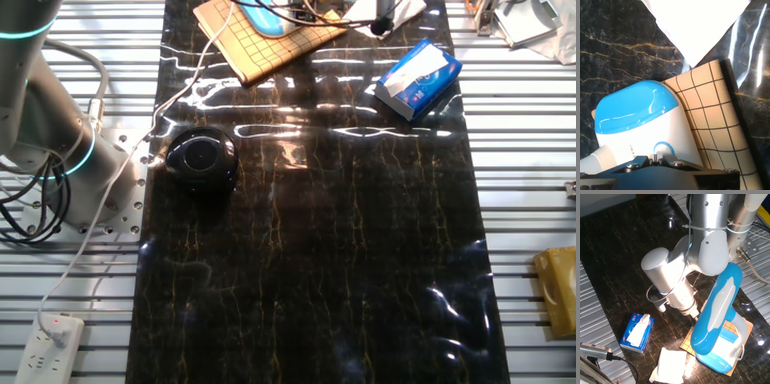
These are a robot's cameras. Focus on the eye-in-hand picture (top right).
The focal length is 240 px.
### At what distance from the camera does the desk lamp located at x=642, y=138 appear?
The camera is 27.9cm from the desk lamp located at x=642, y=138.

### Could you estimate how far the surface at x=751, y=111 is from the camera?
It's 23.8cm away.

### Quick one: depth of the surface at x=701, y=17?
About 24.7cm from the camera.

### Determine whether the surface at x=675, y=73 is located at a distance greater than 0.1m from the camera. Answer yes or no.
Yes

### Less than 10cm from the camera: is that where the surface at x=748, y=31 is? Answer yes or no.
No

